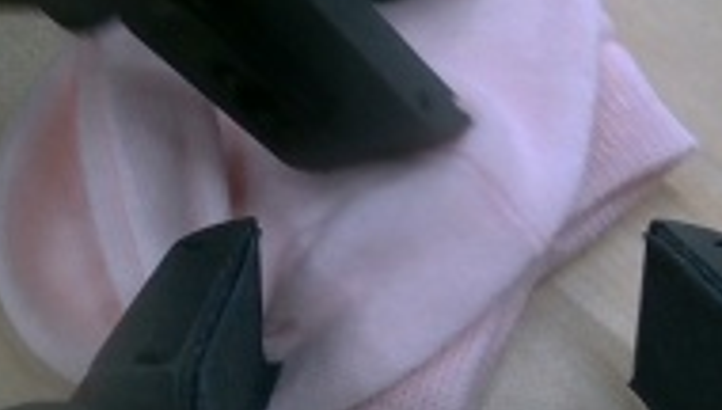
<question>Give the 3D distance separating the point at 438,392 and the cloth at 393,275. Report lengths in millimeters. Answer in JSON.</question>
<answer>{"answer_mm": 17}</answer>
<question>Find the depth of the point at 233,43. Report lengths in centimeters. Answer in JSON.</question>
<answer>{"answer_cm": 9.3}</answer>
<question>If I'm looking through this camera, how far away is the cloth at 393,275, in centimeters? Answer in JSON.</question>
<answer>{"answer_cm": 11.1}</answer>
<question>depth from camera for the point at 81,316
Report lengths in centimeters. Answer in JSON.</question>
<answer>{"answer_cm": 11.9}</answer>
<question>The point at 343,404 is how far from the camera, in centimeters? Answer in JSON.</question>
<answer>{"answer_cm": 10.6}</answer>
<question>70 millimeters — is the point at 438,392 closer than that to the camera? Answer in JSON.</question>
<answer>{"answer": false}</answer>
